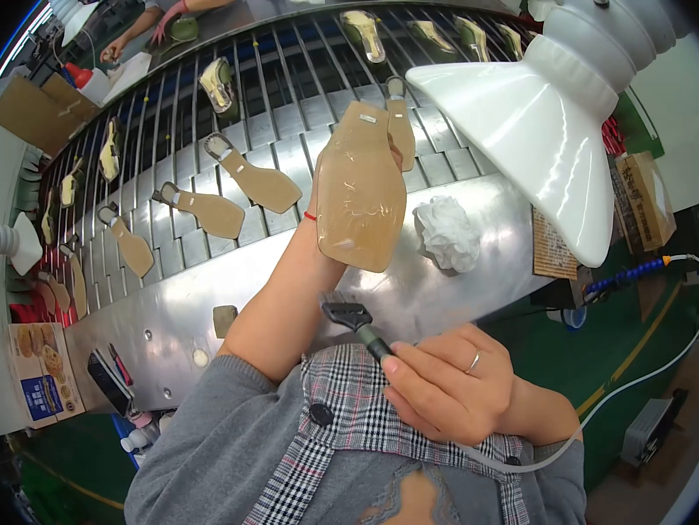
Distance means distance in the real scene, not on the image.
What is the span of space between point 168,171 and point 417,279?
59.8 centimetres

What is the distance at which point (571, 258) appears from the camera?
1.428ft

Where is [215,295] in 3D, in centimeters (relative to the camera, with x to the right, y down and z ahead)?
(-23.2, 5.5, 42.2)

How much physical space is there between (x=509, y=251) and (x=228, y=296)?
1.654ft

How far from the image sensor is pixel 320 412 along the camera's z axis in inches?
6.96

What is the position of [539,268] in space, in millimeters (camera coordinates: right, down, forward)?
(373, 10, 431)

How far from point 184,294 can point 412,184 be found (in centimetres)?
47.8

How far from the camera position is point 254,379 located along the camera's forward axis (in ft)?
0.799

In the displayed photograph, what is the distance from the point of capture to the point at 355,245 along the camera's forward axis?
0.211 meters

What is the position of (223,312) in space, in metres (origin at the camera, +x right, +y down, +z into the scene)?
(-0.213, 0.082, 0.412)

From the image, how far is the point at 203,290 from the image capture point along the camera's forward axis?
1.401 feet

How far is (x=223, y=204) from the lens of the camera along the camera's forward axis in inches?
19.36

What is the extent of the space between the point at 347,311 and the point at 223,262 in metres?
0.313

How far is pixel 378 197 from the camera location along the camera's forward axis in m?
0.216

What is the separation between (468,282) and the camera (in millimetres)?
430

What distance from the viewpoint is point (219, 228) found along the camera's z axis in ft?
1.589

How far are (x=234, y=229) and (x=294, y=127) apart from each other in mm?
248
